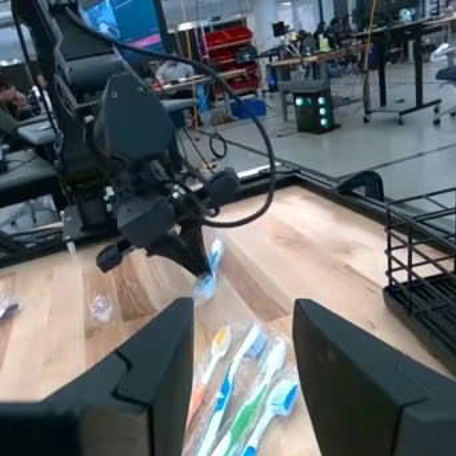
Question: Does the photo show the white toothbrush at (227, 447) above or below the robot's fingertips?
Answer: below

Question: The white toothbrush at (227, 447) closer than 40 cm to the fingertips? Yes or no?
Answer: yes

